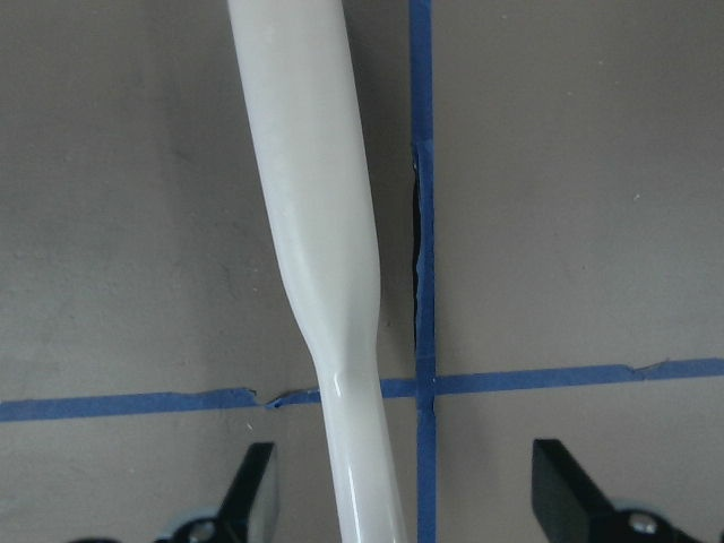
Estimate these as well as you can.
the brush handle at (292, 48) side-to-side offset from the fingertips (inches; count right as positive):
-1.4
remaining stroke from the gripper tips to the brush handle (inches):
1.1
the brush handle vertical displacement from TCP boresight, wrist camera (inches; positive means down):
-5.2
